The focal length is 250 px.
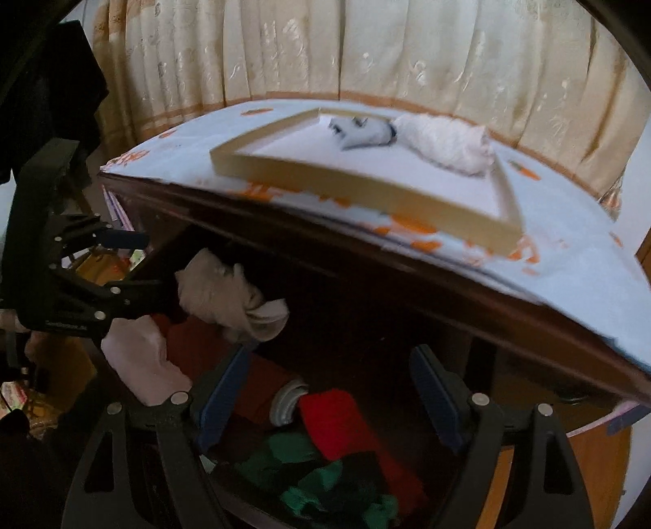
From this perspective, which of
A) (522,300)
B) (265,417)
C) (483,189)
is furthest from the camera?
(483,189)

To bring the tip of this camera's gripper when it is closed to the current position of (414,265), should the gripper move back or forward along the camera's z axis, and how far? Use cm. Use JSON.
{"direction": "forward", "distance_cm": 3.2}

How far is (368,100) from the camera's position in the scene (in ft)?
1.836

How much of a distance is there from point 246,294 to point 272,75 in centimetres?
75.9

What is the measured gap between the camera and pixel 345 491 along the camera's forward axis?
4.98 inches

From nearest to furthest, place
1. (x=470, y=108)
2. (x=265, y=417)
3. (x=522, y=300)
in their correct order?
1. (x=522, y=300)
2. (x=265, y=417)
3. (x=470, y=108)

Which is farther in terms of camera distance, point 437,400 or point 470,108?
point 470,108

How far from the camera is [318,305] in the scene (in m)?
0.308

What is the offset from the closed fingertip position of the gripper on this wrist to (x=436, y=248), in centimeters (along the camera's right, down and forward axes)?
(7.3, -5.8, 3.0)

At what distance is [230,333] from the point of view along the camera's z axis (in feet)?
0.805

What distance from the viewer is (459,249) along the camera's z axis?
16.4 centimetres

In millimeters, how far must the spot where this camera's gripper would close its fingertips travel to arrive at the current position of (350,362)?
143

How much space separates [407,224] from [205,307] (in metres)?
0.210

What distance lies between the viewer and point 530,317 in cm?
13.4

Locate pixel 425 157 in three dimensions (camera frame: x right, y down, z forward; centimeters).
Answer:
(12.6, -15.9, 27.7)

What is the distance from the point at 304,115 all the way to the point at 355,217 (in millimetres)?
286

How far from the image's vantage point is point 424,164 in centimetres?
27.2

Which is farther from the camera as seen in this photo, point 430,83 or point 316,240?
point 430,83

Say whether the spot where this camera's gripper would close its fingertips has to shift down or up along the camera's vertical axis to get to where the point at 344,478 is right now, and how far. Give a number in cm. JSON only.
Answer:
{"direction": "down", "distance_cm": 10.6}

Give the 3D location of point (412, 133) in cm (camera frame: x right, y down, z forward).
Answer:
(11.0, -19.3, 27.4)

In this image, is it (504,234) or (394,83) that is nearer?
(504,234)

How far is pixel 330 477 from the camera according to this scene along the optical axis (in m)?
0.143

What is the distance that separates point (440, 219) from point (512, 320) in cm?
9.2

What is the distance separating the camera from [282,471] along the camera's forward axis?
157mm

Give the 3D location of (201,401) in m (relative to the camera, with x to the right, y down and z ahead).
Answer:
(-0.043, 0.041, 0.070)

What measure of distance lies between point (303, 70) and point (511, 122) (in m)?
0.597

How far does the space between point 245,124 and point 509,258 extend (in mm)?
489
